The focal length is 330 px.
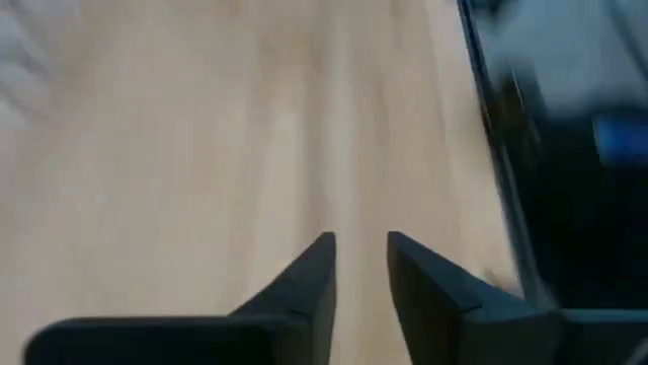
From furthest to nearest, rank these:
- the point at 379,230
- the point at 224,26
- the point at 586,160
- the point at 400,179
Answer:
1. the point at 586,160
2. the point at 224,26
3. the point at 400,179
4. the point at 379,230

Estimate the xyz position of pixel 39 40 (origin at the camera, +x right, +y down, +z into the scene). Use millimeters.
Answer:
(-271, -138, 307)

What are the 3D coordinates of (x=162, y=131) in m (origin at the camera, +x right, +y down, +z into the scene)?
(-0.144, -0.048, 0.286)

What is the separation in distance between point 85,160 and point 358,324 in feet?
0.83

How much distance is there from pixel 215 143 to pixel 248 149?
0.03 metres

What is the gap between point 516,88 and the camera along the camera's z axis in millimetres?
304

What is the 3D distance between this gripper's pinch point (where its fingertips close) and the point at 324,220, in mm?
164

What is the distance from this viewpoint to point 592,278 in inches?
12.41

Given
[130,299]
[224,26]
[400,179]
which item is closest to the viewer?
[130,299]

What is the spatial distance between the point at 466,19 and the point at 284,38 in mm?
249

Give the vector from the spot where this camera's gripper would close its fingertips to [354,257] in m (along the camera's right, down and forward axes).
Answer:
(0.012, 0.038, 0.154)

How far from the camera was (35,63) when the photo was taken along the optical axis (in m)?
0.29

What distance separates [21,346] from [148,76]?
230 mm

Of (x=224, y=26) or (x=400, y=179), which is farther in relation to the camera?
(x=224, y=26)

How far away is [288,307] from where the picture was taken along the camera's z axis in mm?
60

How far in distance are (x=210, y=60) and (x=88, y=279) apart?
22.2cm

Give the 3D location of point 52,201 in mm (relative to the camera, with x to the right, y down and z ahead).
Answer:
(-208, 12, 245)

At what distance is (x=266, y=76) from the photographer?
13.01 inches

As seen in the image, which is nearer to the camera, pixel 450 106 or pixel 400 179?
pixel 400 179

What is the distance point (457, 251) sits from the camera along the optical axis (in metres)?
0.28

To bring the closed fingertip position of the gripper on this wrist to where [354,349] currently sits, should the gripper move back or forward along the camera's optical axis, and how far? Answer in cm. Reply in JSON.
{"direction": "forward", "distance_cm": 12.4}

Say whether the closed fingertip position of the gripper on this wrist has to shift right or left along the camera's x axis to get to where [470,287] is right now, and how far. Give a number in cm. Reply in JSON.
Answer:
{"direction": "right", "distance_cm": 1.9}

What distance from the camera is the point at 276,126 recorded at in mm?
306

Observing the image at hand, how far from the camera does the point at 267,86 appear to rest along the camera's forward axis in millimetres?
325

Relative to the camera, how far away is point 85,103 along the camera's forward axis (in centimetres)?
28.6

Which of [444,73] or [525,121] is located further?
[444,73]

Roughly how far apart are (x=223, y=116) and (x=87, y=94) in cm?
12.0
